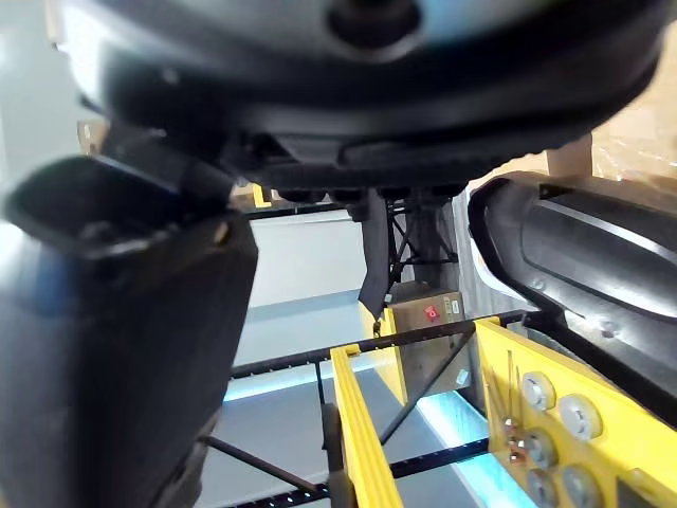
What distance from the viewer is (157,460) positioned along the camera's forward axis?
6.4 cm

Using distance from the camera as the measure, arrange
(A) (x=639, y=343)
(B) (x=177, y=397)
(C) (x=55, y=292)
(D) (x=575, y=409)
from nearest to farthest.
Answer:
1. (C) (x=55, y=292)
2. (B) (x=177, y=397)
3. (A) (x=639, y=343)
4. (D) (x=575, y=409)

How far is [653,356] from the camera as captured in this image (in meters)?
0.225

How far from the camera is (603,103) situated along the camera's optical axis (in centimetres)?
5.2

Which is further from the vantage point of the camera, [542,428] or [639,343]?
[542,428]

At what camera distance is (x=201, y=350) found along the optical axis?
2.61 inches

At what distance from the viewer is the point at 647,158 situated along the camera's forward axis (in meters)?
0.224

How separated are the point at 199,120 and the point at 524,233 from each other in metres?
0.339

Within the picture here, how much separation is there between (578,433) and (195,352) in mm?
906

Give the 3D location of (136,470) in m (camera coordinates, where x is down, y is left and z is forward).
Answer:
(0.040, 0.040, 0.060)

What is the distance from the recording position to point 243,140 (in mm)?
58

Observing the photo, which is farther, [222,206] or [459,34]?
[222,206]

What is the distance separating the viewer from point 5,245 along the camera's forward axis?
41 millimetres

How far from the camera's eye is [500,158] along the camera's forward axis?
2.47 inches

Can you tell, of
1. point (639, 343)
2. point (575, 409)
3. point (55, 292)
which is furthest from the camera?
point (575, 409)

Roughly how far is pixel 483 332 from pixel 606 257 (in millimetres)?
859

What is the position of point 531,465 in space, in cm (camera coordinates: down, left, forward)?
(55.0, -49.6, 85.4)

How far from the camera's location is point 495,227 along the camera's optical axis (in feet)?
1.199

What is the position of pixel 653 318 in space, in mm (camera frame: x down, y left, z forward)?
(41, -219, 226)

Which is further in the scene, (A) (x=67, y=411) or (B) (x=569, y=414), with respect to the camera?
(B) (x=569, y=414)

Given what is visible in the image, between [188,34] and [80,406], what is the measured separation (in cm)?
5.8

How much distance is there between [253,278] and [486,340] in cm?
109.9

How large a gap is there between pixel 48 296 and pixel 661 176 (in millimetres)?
317
